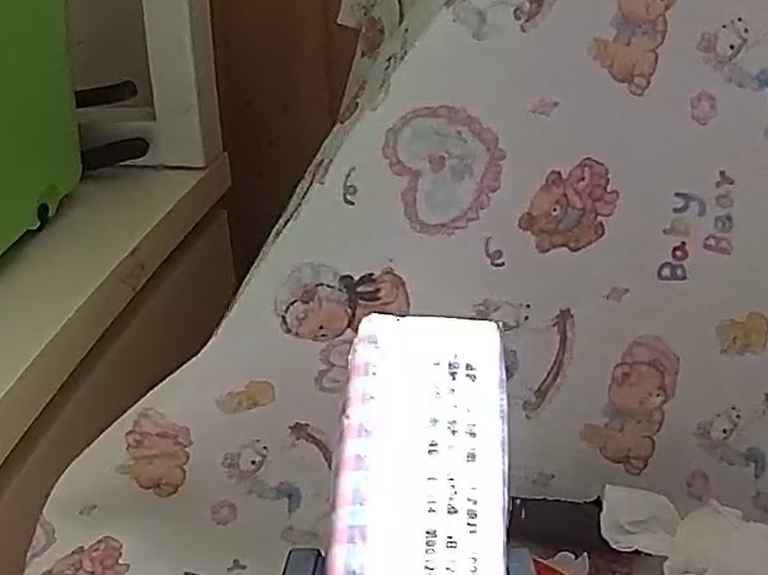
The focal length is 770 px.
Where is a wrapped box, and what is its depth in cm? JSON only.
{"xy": [421, 526], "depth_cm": 10.8}
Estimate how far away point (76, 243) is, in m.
0.372
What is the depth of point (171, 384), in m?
0.239
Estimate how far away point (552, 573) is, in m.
0.219
